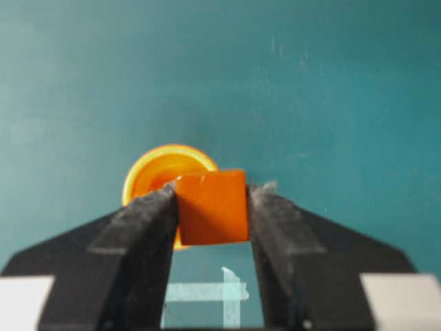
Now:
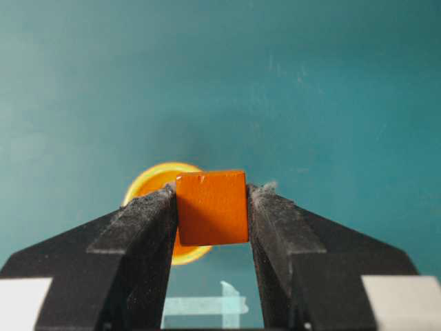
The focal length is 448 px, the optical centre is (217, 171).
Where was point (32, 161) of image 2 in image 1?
[32, 145]
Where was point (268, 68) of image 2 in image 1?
[270, 53]
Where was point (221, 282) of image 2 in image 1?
[222, 268]
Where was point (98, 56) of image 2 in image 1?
[99, 40]
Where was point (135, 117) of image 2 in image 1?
[136, 102]
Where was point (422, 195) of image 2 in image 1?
[425, 182]
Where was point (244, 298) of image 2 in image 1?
[244, 284]
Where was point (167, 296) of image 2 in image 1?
[168, 282]
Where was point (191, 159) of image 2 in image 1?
[192, 145]
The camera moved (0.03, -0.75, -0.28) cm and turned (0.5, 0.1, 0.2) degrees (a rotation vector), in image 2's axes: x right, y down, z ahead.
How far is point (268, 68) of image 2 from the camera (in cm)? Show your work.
In image 1: (270, 53)
Lens distortion: small
Corrected for the turn = (270, 53) rotated by (-0.5, -0.1, -0.2) degrees = (269, 57)
Disparity in y = 57 − 68 = -11 px
Pixels from centre = 57 − 171 = -114 px
Depth = (focal length × move down − pixels from centre × move ahead) ÷ disparity = (448 × (-0.75) − (-114) × (-0.28)) ÷ (-11) = (-336 − 31.92) ÷ (-11) = -367.92 ÷ (-11) = 33.4 cm
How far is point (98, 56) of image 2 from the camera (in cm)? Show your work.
In image 1: (99, 40)
Lens distortion: small
Corrected for the turn = (99, 40) rotated by (-0.5, -0.1, -0.2) degrees = (98, 45)
Disparity in y = 45 − 56 = -11 px
Pixels from centre = 45 − 171 = -126 px
Depth = (focal length × move down − pixels from centre × move ahead) ÷ disparity = (448 × (-0.75) − (-126) × (-0.28)) ÷ (-11) = (-336 − 35.28) ÷ (-11) = -371.28 ÷ (-11) = 33.8 cm
